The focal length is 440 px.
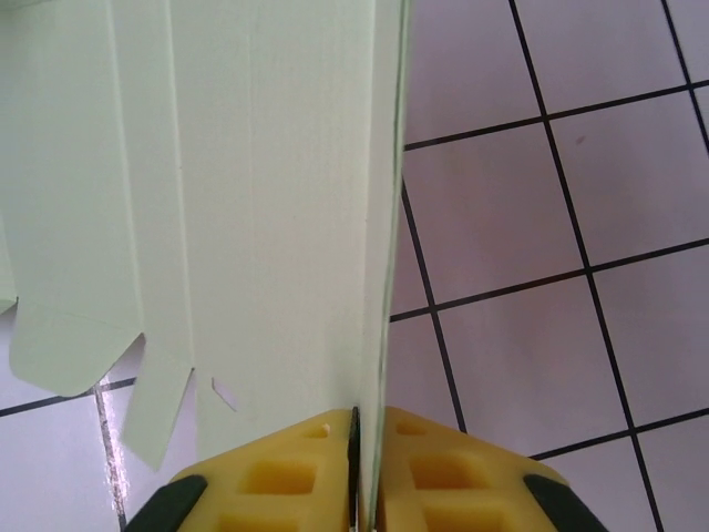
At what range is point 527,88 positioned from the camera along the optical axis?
0.910 feet

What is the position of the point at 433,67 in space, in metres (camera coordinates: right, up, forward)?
(0.050, 0.129, 0.276)

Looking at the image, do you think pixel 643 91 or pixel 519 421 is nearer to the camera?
pixel 519 421

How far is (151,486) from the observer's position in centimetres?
24.6

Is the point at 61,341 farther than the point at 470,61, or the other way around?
the point at 470,61

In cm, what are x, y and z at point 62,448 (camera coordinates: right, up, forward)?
(-16.5, -10.0, 24.5)

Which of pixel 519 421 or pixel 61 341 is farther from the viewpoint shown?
pixel 519 421

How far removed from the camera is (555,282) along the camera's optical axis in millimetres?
267

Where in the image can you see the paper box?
(245,212)

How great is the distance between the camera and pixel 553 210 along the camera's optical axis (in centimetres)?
27.1

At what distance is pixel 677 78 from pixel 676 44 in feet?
0.074

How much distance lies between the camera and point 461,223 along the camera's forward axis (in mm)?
268

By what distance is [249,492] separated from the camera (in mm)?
68

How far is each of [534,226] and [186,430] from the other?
0.240m

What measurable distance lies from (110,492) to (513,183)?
299 mm

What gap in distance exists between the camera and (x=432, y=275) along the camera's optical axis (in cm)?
26.4

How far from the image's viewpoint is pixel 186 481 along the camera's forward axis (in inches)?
2.45

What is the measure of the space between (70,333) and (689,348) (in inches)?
14.24
